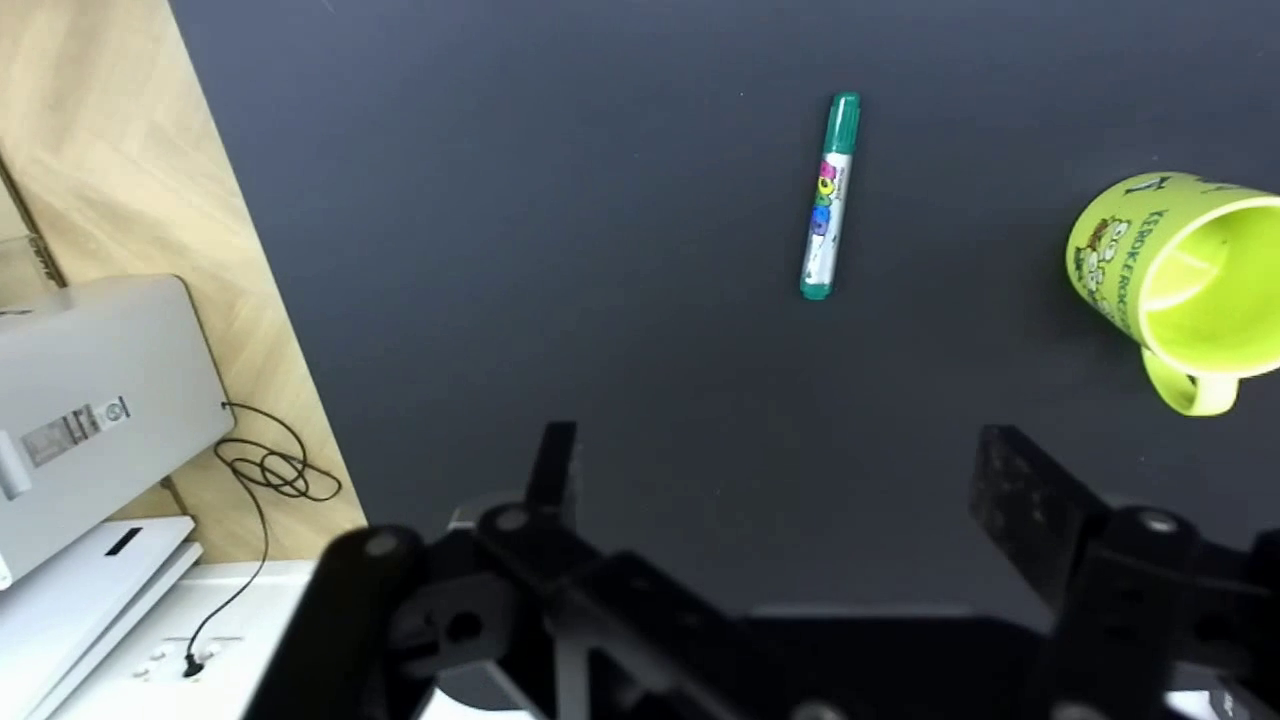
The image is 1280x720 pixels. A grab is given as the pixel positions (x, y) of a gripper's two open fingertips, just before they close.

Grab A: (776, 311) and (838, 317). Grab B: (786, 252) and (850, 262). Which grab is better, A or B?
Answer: B

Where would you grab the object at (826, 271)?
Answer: [[796, 194], [862, 201]]

